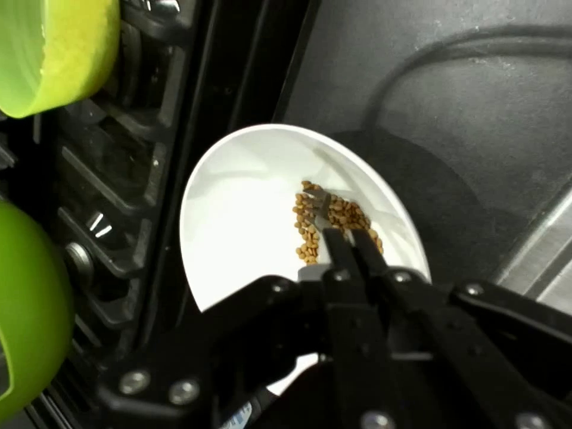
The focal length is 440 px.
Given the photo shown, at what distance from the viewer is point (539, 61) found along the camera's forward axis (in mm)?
221

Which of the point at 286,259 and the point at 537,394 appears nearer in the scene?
the point at 537,394

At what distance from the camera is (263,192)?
28.5cm

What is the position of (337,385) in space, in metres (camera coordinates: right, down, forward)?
(0.009, 0.029, 0.076)

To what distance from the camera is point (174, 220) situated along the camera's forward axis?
0.996ft

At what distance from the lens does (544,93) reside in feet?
0.73

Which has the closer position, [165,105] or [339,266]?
[339,266]

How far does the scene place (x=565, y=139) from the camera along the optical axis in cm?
22.2

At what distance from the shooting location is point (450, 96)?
249 millimetres

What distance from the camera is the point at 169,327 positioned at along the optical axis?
0.38 metres

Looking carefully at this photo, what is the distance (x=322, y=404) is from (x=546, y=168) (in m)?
0.20

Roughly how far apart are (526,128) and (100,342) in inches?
14.20

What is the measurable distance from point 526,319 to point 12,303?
0.992ft

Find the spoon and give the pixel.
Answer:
(323, 221)

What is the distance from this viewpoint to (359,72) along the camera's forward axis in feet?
0.91

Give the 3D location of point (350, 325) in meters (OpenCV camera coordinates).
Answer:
(0.014, 0.024, 0.097)

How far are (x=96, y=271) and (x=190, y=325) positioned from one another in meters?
0.37

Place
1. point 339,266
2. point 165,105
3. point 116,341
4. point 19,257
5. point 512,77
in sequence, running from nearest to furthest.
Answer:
point 339,266, point 512,77, point 165,105, point 19,257, point 116,341
